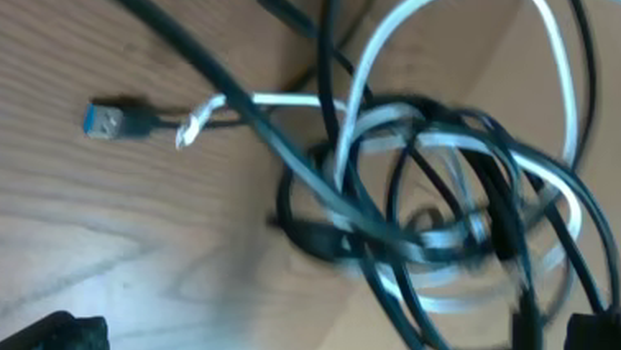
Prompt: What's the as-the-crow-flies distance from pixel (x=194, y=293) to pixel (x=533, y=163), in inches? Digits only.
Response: 10.7

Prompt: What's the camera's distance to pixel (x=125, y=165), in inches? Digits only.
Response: 9.9

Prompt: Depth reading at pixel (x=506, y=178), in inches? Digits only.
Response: 7.6

